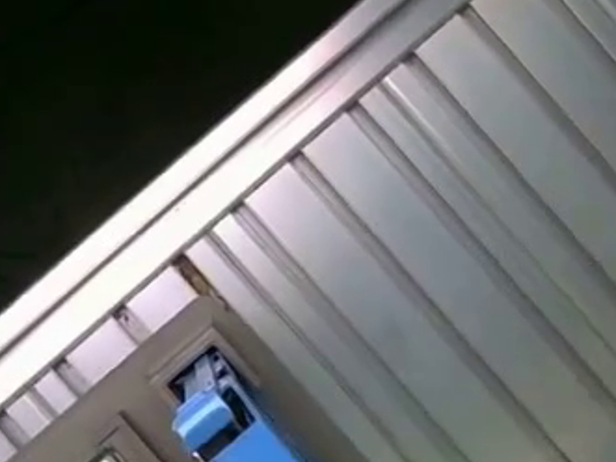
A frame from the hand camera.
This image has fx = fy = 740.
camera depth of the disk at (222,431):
21 centimetres
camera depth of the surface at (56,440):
35 centimetres
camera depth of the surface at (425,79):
40 centimetres
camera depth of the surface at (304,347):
38 centimetres
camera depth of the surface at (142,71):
120 centimetres
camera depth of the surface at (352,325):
38 centimetres
